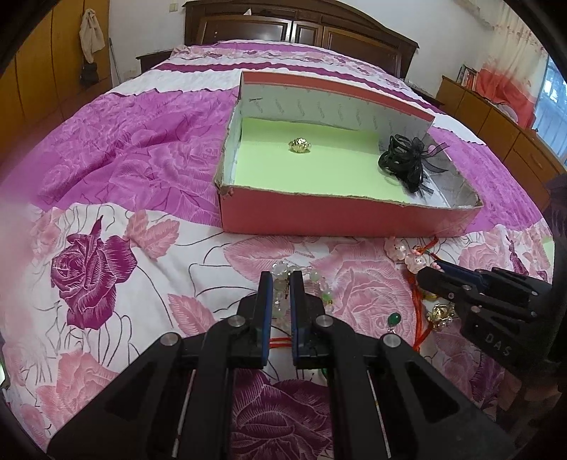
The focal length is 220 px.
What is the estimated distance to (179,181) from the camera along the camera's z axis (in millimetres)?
188

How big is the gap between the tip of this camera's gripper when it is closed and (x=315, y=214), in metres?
0.05

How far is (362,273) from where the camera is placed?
158 millimetres

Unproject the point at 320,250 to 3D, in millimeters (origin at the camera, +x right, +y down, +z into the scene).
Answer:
(31, 19, 165)

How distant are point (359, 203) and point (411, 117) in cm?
21.0

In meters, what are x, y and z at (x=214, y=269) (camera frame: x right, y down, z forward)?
(-0.044, 0.029, 0.140)

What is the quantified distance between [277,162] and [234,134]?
0.06m

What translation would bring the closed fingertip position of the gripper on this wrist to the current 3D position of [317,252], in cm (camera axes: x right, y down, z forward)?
(2.9, -1.5, 3.3)

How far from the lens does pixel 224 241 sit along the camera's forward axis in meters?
0.16

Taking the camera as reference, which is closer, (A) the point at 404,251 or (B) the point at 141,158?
(A) the point at 404,251

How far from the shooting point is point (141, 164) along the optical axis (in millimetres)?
199

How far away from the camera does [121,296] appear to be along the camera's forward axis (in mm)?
113

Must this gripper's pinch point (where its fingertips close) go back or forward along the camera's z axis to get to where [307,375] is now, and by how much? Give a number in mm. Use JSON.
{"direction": "back", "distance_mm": 25}

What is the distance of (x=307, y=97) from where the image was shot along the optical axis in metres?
0.23

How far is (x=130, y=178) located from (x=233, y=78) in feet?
1.53

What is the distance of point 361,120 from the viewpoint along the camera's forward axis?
9.93 inches

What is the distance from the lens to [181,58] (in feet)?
2.55

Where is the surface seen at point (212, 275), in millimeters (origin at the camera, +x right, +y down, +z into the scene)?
(-45, 33, 137)

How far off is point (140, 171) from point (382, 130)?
0.31 metres

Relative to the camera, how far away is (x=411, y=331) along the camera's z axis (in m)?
0.13

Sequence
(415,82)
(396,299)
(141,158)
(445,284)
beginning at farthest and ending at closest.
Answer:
(415,82), (141,158), (396,299), (445,284)

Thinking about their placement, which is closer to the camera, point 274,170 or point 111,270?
point 111,270

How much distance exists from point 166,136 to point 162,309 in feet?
0.72

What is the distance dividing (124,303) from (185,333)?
0.05 m

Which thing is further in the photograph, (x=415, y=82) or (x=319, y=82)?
(x=415, y=82)

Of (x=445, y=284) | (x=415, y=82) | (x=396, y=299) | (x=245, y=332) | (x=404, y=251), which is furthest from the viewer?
(x=415, y=82)

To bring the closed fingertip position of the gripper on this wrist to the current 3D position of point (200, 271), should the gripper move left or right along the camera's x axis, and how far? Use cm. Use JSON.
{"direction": "left", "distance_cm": 5.3}
